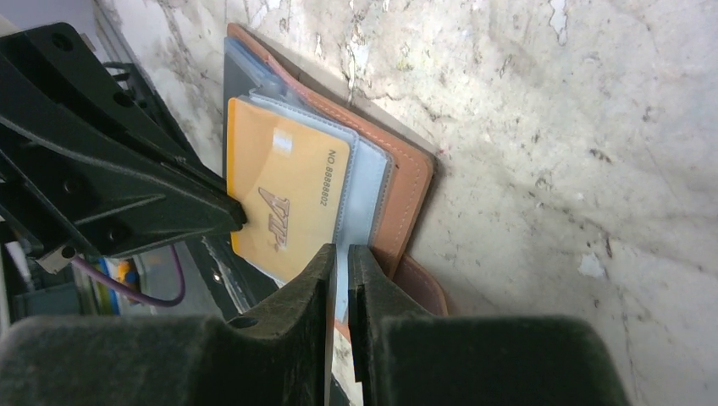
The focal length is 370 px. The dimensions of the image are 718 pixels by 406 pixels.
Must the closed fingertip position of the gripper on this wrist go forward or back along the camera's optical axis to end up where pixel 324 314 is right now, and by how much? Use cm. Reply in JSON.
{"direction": "back", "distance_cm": 4.9}

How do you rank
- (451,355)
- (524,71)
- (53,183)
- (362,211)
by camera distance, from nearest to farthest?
(451,355) < (524,71) < (362,211) < (53,183)

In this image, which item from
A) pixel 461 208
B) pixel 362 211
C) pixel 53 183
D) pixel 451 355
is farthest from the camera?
pixel 53 183

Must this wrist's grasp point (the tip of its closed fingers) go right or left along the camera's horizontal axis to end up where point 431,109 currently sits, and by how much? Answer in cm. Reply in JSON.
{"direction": "right", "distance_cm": 2.9}

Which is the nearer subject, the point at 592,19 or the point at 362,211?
the point at 592,19

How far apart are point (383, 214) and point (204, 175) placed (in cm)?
8.9

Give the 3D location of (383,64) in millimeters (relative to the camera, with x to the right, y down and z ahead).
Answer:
(7, -49, 126)

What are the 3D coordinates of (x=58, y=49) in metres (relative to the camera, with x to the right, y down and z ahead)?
(-0.135, -0.070, 0.162)

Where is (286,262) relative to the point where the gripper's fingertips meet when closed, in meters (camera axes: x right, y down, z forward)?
(-0.029, 0.009, 0.026)

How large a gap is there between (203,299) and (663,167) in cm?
39.8

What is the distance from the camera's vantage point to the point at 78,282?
1.88 metres

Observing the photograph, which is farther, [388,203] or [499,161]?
[388,203]

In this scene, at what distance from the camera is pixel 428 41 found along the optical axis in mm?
111

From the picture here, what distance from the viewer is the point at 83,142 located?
0.494 ft

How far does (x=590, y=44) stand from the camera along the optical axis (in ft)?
0.26

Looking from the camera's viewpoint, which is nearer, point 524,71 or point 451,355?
point 451,355

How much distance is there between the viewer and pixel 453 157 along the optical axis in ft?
0.37

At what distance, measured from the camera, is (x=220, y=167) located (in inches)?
10.67

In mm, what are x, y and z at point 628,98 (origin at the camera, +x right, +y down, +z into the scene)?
(56, -22, 76)

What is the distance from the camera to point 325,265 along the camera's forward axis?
0.380 feet

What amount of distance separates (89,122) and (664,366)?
0.730 ft

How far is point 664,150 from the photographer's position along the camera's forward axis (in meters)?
0.07

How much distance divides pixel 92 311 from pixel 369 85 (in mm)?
2224

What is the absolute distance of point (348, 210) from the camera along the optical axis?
14.2 cm

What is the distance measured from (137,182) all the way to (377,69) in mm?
116

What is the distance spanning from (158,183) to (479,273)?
13.4 centimetres

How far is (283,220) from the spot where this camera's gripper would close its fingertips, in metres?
0.03
